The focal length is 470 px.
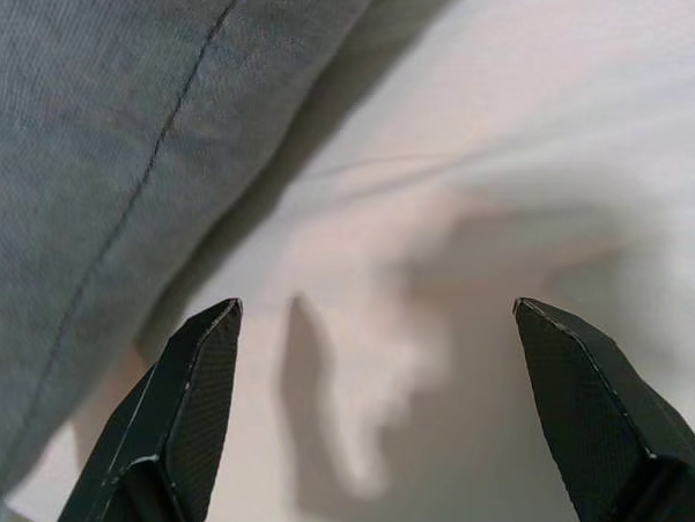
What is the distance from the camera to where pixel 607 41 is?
12.9cm

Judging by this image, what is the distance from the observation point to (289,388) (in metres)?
0.157

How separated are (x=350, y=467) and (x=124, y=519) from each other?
9.0cm

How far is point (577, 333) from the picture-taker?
89 millimetres

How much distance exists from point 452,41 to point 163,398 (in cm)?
14.0

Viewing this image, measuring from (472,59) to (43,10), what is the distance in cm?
11.8

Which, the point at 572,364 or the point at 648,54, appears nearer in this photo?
the point at 572,364

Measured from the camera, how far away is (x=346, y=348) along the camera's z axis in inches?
5.94

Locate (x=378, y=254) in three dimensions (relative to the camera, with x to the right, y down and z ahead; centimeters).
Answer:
(1.0, -0.2, 15.3)

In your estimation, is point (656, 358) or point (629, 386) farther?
point (656, 358)

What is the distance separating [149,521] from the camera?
0.068 metres

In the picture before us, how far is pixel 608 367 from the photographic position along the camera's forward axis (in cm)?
8.0

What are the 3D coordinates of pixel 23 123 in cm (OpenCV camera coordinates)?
(-7.1, -3.0, 10.1)

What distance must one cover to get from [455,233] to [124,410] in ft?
0.329

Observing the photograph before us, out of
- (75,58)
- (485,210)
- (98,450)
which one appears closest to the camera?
(98,450)

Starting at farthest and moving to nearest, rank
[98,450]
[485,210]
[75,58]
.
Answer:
[485,210] > [75,58] > [98,450]

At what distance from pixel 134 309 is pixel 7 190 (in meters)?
0.052

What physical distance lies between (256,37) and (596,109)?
0.297 feet

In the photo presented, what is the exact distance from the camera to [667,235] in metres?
0.113

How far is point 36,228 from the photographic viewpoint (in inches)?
4.47

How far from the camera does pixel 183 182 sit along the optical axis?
12.5cm

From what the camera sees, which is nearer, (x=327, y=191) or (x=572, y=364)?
(x=572, y=364)

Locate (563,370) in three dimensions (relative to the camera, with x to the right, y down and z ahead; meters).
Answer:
(0.042, 0.021, 0.091)
